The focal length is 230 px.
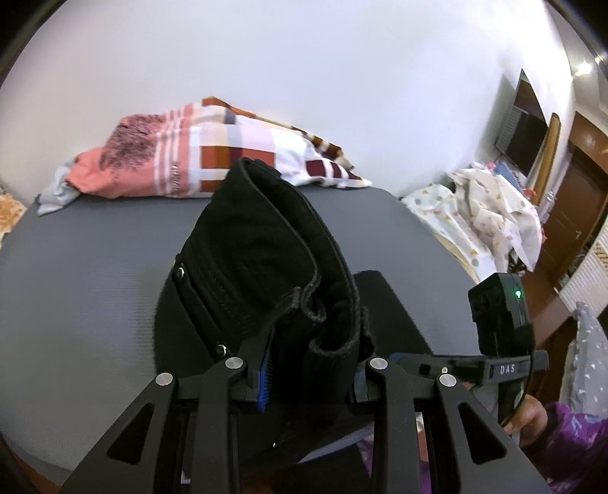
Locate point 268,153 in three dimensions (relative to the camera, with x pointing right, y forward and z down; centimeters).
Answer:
(-8.2, 48.1, -23.0)

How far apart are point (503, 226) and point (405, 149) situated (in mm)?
490

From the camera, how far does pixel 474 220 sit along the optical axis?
0.769 metres

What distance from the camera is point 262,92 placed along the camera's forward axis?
50.6 centimetres

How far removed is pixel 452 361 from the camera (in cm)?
14.1

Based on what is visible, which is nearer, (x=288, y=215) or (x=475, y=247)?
(x=288, y=215)

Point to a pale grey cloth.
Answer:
(57, 189)

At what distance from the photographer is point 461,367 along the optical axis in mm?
131

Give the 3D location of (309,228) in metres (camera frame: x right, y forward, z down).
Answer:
(0.003, 0.137, -0.017)

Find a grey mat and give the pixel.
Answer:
(95,266)

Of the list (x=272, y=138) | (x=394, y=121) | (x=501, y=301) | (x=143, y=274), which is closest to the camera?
(x=501, y=301)

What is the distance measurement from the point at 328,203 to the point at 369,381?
20.74 inches

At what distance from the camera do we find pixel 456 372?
0.132 m

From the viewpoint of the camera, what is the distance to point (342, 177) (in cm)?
61.9

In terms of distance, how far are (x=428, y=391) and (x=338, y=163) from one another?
0.688 metres

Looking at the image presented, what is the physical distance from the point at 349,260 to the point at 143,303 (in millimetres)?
350

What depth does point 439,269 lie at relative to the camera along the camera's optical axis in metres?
0.476

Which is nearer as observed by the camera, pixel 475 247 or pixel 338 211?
pixel 338 211

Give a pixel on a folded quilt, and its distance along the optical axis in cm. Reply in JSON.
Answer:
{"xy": [213, 160], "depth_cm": 41.9}

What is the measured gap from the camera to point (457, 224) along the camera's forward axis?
772 mm
